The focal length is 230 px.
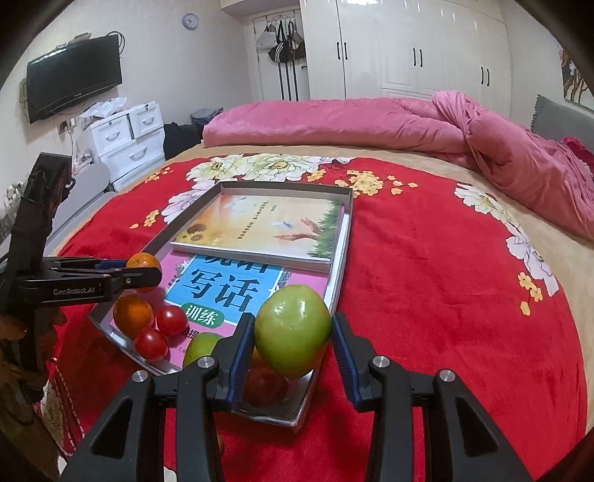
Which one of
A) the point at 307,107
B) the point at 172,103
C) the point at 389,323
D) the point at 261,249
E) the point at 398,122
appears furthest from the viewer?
the point at 172,103

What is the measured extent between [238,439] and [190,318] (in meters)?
0.12

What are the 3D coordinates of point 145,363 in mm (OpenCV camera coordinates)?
(-112, 78, 130)

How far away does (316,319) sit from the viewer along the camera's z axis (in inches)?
4.11

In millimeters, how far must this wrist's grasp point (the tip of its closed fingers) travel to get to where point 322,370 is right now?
53

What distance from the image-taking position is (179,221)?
0.939ft

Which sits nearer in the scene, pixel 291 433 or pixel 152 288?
pixel 291 433

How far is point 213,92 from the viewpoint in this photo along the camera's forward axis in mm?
1954

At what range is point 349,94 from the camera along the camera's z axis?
1.93 meters

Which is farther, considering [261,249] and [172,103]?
[172,103]

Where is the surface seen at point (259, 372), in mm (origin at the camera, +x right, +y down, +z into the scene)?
(-21, 67, 123)

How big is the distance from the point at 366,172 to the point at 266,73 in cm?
326.8

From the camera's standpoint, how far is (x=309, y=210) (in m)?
0.30

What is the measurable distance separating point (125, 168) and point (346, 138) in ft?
4.25

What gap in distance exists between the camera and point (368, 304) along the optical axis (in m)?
0.19

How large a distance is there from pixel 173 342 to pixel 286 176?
1.108ft

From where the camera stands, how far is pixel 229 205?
1.089ft

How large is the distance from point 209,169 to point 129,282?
383 millimetres

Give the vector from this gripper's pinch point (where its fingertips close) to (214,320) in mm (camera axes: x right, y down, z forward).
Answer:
(-73, 18, 61)

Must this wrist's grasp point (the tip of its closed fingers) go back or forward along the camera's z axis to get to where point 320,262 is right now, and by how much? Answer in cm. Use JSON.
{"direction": "forward", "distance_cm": 9.2}

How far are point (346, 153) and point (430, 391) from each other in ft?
1.91

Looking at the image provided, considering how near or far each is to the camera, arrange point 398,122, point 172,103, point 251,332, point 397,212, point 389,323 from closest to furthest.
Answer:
point 251,332 → point 389,323 → point 397,212 → point 398,122 → point 172,103

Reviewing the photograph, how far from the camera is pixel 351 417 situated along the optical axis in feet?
0.40

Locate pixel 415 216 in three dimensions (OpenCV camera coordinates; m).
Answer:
(0.164, -0.059, 0.273)

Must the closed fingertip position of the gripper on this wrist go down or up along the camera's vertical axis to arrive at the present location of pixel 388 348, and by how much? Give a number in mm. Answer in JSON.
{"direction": "down", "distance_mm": 32}

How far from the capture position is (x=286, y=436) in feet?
0.39

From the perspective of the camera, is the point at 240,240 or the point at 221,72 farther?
the point at 221,72
